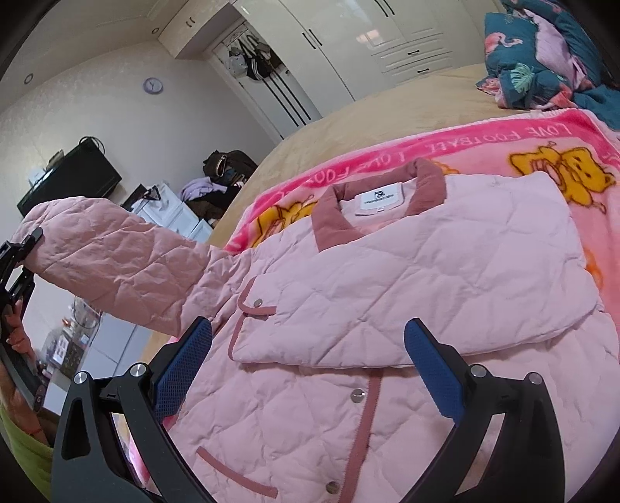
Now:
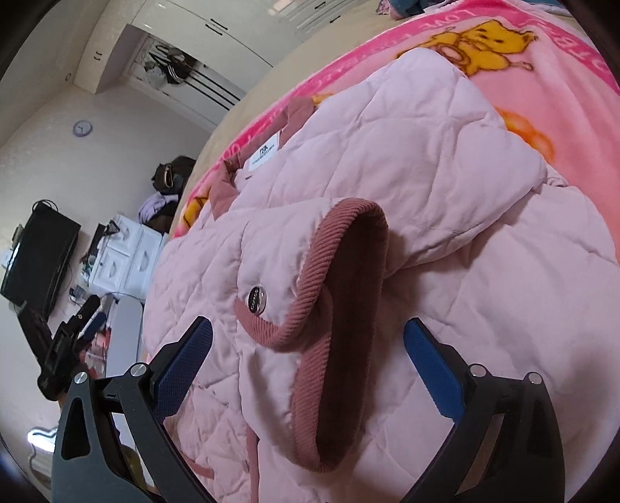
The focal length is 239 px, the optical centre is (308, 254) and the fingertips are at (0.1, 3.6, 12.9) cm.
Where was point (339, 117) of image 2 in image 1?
[490, 214]
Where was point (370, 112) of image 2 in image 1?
[516, 224]
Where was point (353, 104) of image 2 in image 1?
[502, 209]
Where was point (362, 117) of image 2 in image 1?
[510, 225]
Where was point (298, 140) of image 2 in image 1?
[448, 214]
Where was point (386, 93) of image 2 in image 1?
[527, 211]
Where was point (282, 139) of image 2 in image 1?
[414, 198]
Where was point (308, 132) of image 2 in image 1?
[461, 212]
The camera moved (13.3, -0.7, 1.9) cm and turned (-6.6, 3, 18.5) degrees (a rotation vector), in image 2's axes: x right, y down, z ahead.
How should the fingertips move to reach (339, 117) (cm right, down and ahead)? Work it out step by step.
Same point in image 1: (490, 214)
Lens distortion: too large to triangulate
Depth by eye: about 18.1 cm
Right of the camera: about 2.7 cm
Down from the camera: about -11.9 cm
From the fingertips = (right, down, depth) - fingertips = (2.7, -11.9, 18.1) - (0.1, 3.6, 12.9) = (2.6, -15.5, 5.2) cm
Between the fingers? no
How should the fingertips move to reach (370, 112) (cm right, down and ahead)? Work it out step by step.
Same point in image 1: (516, 224)
Lens distortion: too large to triangulate
Depth by eye: about 15.6 cm
Right of the camera: about 4.8 cm
Down from the camera: about -11.0 cm
From the fingertips = (right, down, depth) - fingertips = (4.8, -11.0, 15.6) - (0.1, 3.6, 12.9) = (4.7, -14.6, 2.7) cm
Between the fingers? no
